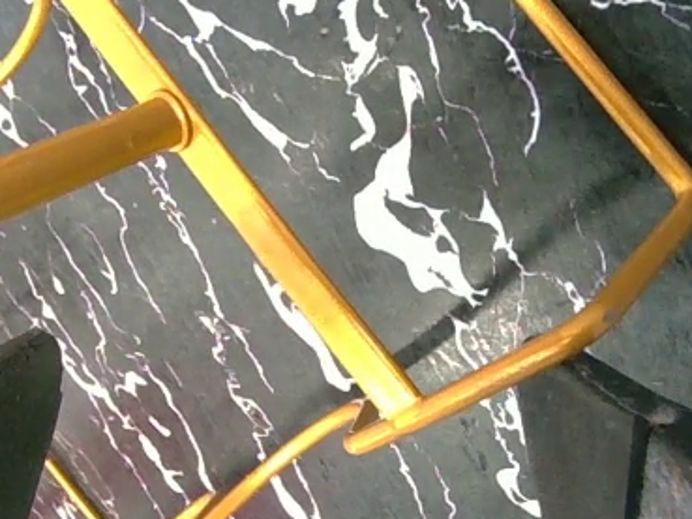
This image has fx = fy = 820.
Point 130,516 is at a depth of 37.3 cm.
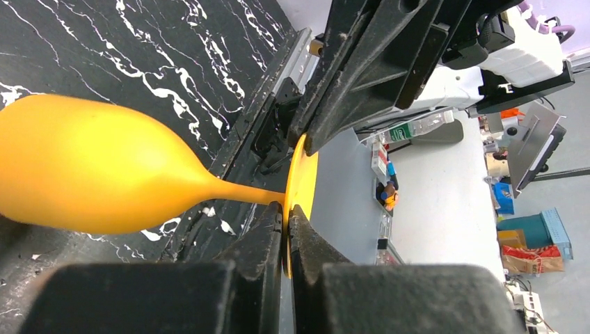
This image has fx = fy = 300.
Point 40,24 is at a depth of 27.3 cm.
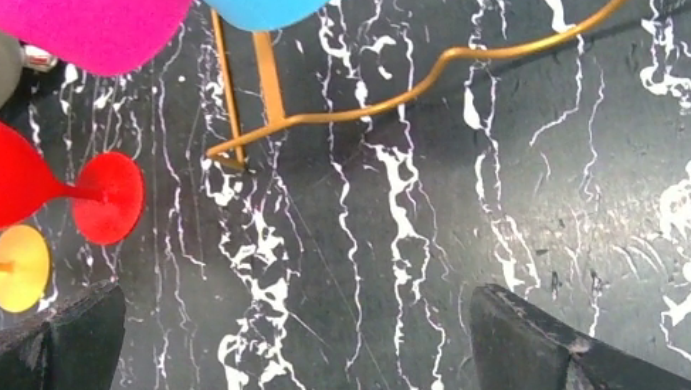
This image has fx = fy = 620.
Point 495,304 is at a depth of 12.9 cm.
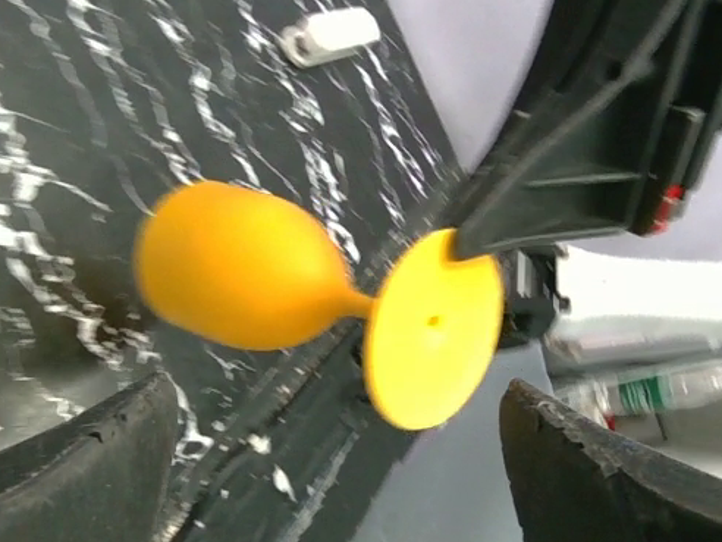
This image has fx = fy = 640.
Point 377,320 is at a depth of 20.8 cm.
